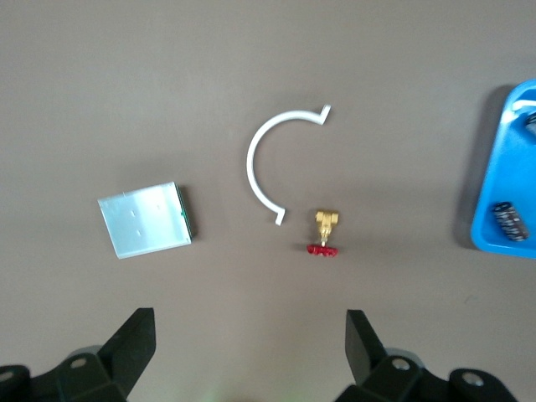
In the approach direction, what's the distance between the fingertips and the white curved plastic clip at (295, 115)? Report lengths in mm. 344 millimeters.
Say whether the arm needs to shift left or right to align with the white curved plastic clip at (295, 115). Right.
